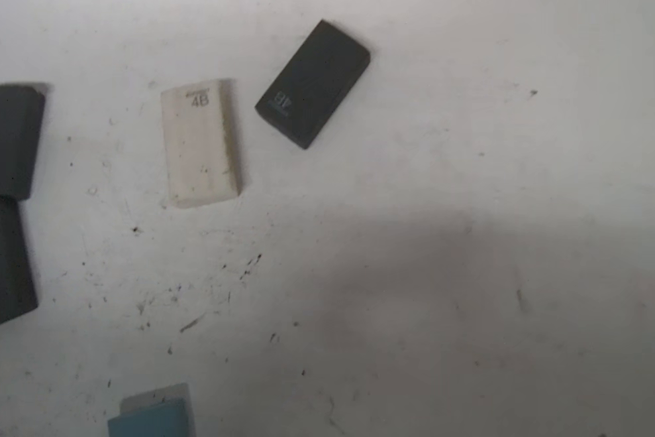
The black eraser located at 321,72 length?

45mm.

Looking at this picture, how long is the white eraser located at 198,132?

46mm.

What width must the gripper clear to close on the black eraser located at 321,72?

26mm.

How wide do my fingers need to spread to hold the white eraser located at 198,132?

26mm.

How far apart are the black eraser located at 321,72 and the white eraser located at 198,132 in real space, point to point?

53mm.

